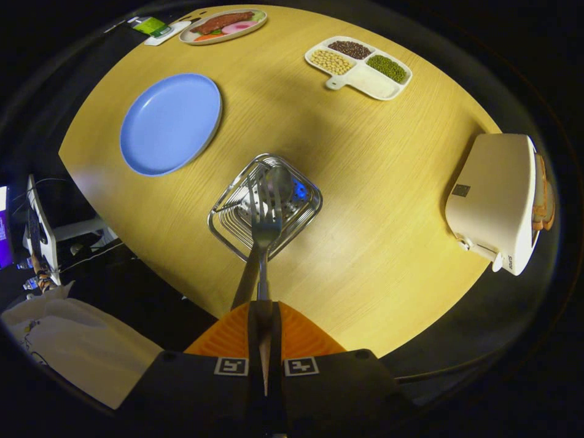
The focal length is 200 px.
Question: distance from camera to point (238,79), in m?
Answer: 0.240 m

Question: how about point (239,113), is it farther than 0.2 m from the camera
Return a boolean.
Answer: True

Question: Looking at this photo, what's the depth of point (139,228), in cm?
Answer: 28.5 cm

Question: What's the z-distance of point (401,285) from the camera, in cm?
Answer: 27.3 cm

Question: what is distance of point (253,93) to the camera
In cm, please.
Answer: 24.4 cm

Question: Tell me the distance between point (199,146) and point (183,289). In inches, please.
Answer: 10.9 in

